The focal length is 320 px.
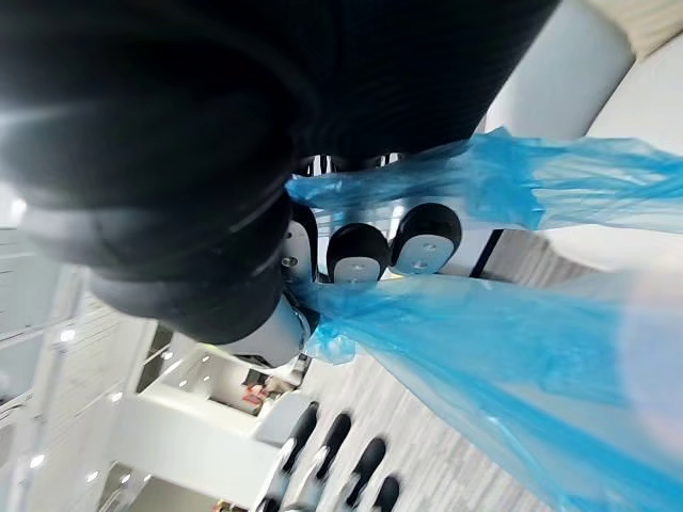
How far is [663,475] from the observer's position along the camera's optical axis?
5.14 inches

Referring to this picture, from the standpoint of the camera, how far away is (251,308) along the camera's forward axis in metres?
0.079

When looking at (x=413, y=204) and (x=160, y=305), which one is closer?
(x=160, y=305)

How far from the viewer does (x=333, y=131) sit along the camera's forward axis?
71mm

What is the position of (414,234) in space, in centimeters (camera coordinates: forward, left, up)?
(10.2, -2.6, 1.1)

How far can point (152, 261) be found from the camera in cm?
5.6

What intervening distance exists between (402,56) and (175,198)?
0.043 meters

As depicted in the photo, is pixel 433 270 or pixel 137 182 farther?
pixel 433 270

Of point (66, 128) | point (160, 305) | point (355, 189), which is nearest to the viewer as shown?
point (66, 128)

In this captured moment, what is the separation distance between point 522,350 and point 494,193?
0.085 metres

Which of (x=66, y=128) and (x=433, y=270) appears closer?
(x=66, y=128)

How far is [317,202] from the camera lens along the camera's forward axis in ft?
0.332

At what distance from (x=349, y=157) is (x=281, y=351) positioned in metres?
0.064

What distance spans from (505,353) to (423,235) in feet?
0.279

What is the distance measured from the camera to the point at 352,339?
0.412 ft

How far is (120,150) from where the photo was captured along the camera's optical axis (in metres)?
0.043

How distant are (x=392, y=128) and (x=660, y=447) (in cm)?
18.3

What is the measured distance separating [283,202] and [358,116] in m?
0.024

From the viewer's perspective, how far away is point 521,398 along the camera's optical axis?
14.5 cm

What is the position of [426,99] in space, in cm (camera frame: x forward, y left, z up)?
(6.3, -1.8, 3.3)

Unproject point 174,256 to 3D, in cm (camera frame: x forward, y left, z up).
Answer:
(5.6, 2.8, 0.2)

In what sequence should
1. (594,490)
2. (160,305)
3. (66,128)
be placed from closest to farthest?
(66,128) < (160,305) < (594,490)

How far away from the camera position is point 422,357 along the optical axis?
0.124 metres
